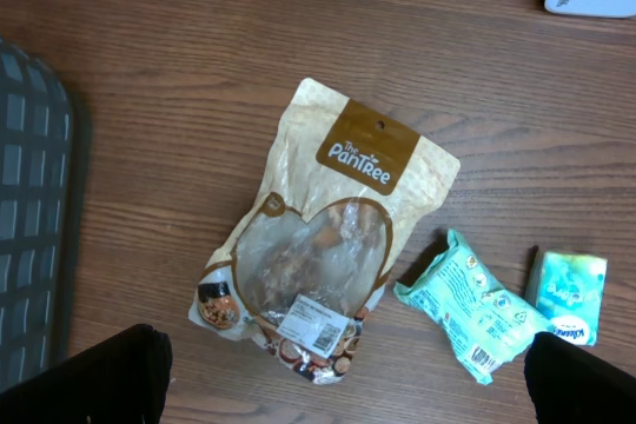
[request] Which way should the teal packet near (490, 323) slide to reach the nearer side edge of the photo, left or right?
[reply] right
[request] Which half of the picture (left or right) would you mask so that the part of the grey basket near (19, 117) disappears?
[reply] left
